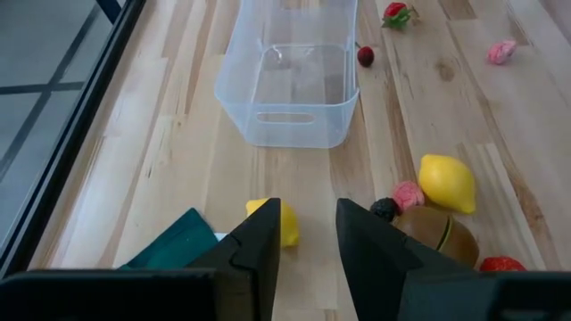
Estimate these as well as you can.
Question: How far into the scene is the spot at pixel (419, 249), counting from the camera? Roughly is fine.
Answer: 7 cm.

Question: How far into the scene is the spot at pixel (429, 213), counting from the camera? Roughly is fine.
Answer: 24 cm.

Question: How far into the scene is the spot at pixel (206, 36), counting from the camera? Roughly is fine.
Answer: 46 cm.

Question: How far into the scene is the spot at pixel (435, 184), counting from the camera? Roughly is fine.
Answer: 26 cm.

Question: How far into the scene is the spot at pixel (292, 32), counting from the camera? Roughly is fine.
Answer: 44 cm.

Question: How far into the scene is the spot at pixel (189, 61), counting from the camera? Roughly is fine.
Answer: 43 cm.

